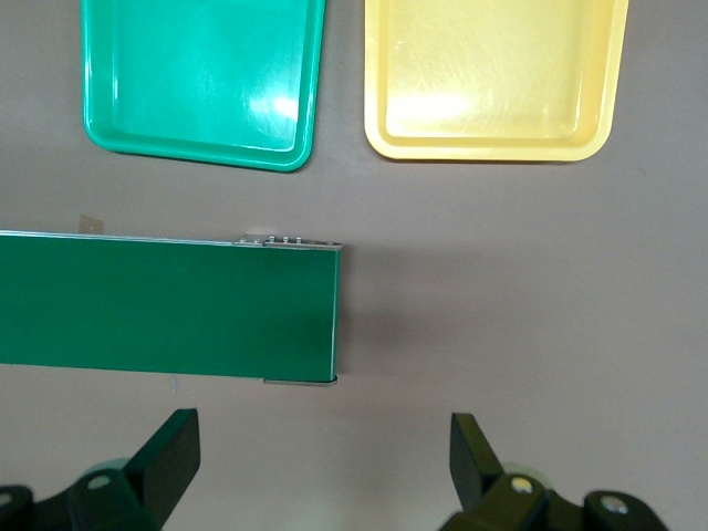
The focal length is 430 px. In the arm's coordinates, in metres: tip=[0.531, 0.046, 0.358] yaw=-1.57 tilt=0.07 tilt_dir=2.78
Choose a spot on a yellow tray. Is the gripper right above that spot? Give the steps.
Yellow tray: at (476, 80)
Spot straight below the gripper: (352, 262)
Error right in the picture ≈ 0.140 m
Error up in the picture ≈ 0.204 m
Picture right, in the arm's axes = (cos(yaw), sin(yaw)) = (cos(-1.57), sin(-1.57)) = (0.001, -1.000)
Picture up, in the arm's axes = (-sin(yaw), cos(yaw)) = (1.000, 0.001)
Move = error right × picture right + error up × picture up = 0.140 × (0.001, -1.000) + 0.204 × (1.000, 0.001) = (0.204, -0.140) m
New position = tip + move = (0.531, 0.046) + (0.204, -0.140) = (0.735, -0.094) m
Distance to move = √(0.204² + (-0.140)²) = 0.247 m
Lined up (within 0.02 m)? 0.247 ≥ 0.02, so no
